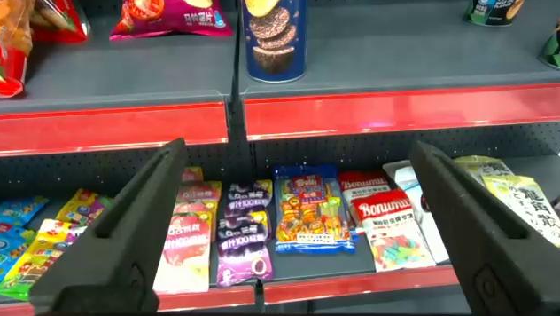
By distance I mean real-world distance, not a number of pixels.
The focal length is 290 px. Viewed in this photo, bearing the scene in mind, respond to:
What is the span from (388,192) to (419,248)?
0.452ft

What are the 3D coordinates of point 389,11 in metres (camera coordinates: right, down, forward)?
(0.188, -0.250, 0.491)

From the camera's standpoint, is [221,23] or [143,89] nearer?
[143,89]

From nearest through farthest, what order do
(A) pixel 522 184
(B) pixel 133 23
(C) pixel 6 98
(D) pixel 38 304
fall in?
(D) pixel 38 304, (C) pixel 6 98, (B) pixel 133 23, (A) pixel 522 184

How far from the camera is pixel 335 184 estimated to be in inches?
27.53

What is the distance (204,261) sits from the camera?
57.2cm

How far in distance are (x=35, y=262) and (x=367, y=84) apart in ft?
2.35

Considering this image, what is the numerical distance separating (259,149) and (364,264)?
35.2 cm

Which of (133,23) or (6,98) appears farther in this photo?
(133,23)

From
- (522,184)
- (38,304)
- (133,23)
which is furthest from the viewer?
(522,184)

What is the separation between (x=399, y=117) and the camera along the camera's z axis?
11.32 inches

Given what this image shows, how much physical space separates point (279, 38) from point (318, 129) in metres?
0.09

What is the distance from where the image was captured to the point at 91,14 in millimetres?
478

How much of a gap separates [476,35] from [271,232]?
19.47 inches

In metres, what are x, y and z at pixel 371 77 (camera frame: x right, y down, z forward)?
(0.093, -0.081, 0.291)

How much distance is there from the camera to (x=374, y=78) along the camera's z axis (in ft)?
0.95

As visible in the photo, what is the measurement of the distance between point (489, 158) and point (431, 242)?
0.38 meters

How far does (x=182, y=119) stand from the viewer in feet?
0.90

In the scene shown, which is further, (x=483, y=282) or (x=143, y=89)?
(x=143, y=89)

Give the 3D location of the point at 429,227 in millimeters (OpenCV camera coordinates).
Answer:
(325, 152, 616)

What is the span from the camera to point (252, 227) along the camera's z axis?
2.070 ft

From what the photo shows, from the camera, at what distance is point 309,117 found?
28.0cm

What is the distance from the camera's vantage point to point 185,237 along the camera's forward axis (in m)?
0.59
